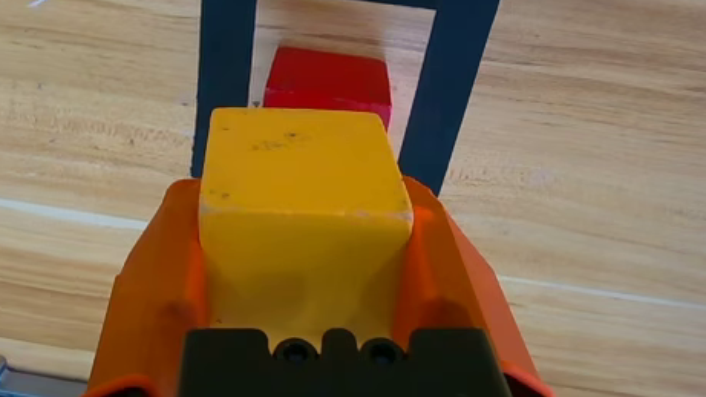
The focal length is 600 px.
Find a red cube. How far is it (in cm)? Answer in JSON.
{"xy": [328, 78], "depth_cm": 20.0}
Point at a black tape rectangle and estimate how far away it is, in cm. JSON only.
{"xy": [228, 31], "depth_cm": 21.9}
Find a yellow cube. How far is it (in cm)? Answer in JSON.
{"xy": [303, 198], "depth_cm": 11.5}
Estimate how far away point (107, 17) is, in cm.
22.1
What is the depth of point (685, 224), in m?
0.239
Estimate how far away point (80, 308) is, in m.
0.300
